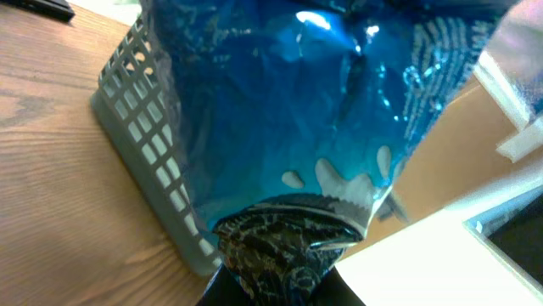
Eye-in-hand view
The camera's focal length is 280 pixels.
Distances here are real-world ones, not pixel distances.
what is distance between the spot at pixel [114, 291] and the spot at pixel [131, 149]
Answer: 180 mm
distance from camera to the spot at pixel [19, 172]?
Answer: 273 mm
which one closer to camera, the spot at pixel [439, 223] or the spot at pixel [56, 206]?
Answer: the spot at pixel [56, 206]
